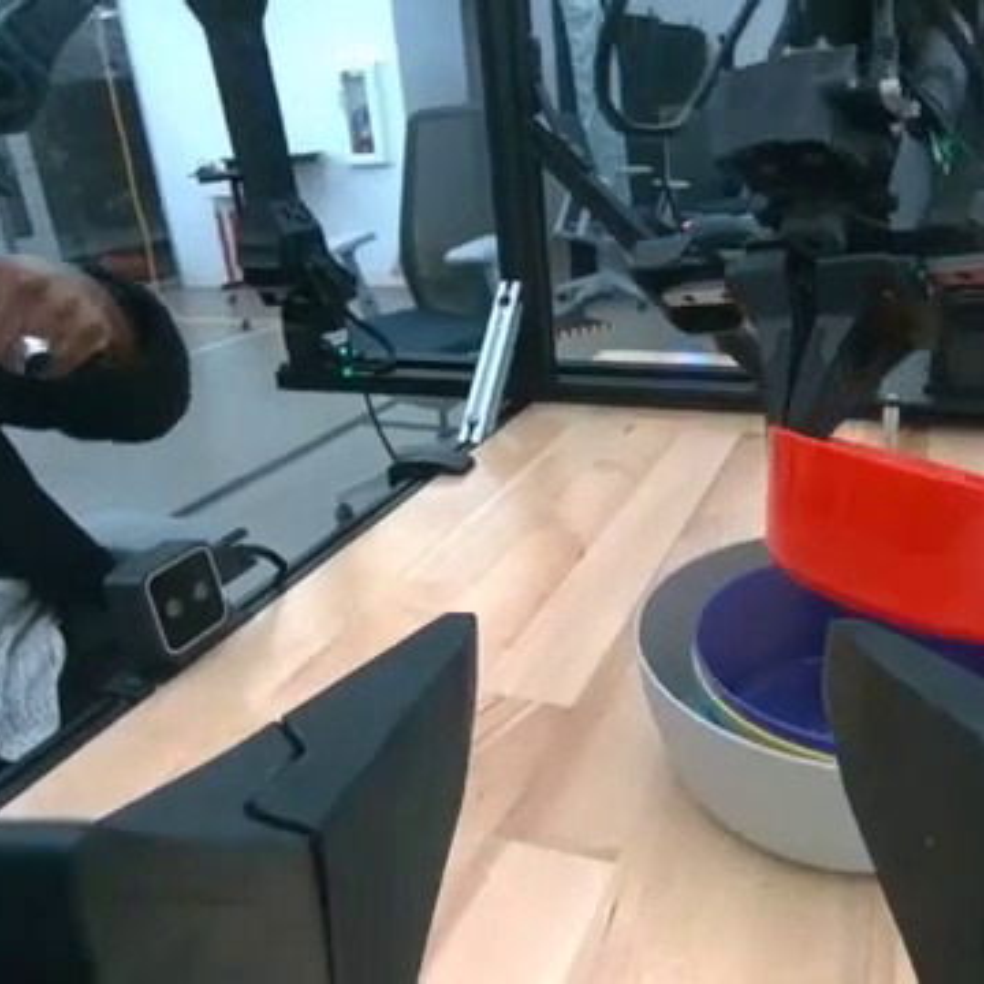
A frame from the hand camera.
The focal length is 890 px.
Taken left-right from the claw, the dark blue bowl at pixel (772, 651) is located 67 mm to the right.
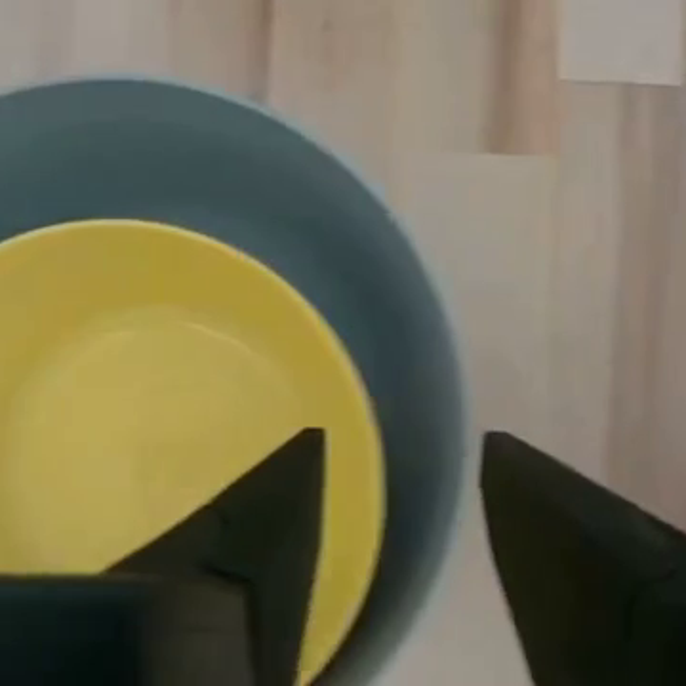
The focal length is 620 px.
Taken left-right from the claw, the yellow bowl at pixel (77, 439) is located 86 mm to the left.
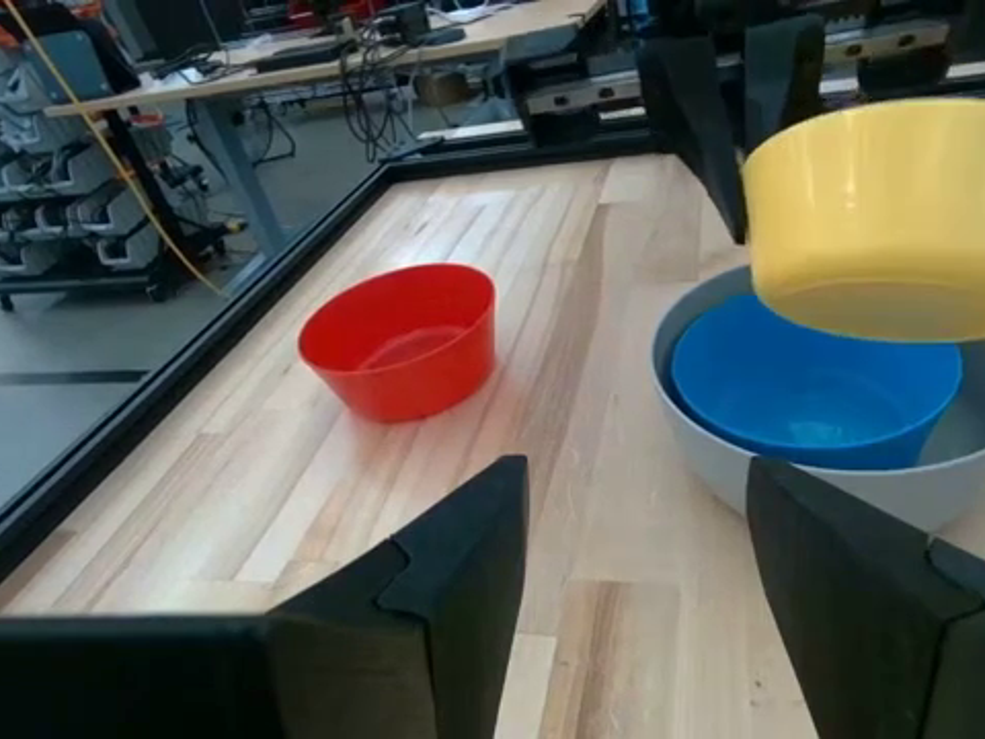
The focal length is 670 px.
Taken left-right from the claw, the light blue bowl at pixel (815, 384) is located 106 mm to the right.
